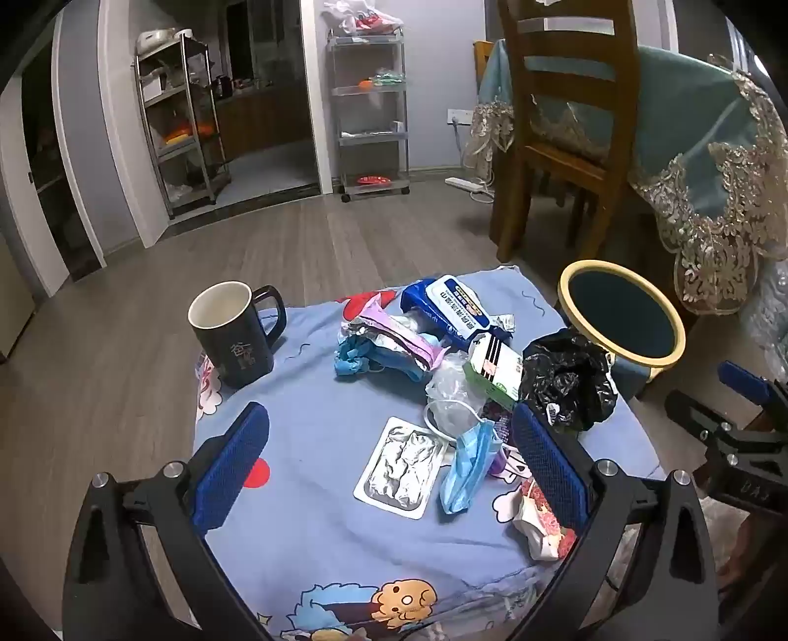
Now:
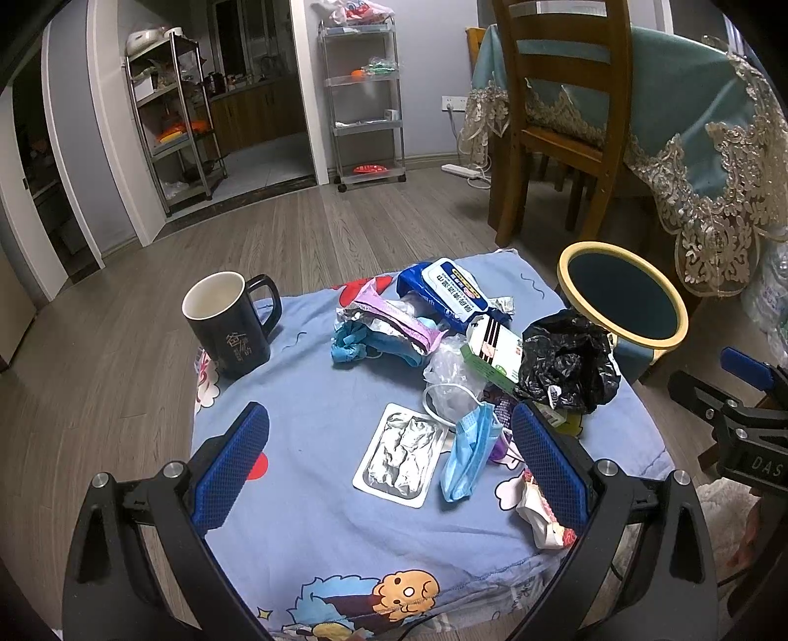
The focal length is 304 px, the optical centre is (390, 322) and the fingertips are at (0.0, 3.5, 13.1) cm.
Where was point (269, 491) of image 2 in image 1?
[270, 499]
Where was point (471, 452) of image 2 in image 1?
[471, 466]
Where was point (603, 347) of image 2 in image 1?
[601, 367]
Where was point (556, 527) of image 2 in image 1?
[551, 539]
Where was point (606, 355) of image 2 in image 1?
[603, 374]
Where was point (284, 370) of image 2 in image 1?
[287, 381]
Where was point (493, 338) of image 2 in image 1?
[494, 356]
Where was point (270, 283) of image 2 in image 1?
[275, 294]
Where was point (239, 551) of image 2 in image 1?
[239, 558]
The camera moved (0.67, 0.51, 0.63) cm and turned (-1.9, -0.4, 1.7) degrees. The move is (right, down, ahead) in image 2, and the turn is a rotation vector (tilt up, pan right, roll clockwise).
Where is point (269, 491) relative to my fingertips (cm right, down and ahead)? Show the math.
Match in image 1: (270, 499)
Lens distortion: noticeable, but triangulation still works here
Without the rotation = (270, 499) rotated by (1.9, 0.4, -1.7) degrees = (280, 489)
Shift in x = 280 - 269 = 11 px
Pixels from centre = 280 - 390 = -110 px
Depth = (focal length * move right - pixels from centre * move ahead) / shift = (304 * 0.67 - (-110) * 0.63) / 11 = (203.68 - (-69.3)) / 11 = 272.98 / 11 = 24.8 cm
Right of the camera: about -11.9 cm
Down from the camera: about 16.6 cm
From the fingertips = (right, down, depth) - fingertips = (-11.9, 16.6, 24.8) - (0.0, 3.5, 13.1) = (-11.9, 13.1, 11.7) cm
Would closing now pinch that exact spot? no
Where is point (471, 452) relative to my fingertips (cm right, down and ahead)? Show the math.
Match in image 1: (471, 466)
Lens distortion: too large to triangulate
Depth: about 21.9 cm
Right of the camera: about 6.4 cm
Down from the camera: about 10.3 cm
From the fingertips = (right, down, depth) - fingertips = (6.4, 10.3, 21.9) - (0.0, 3.5, 13.1) = (6.4, 6.8, 8.8) cm
Would closing now pinch that exact spot? no
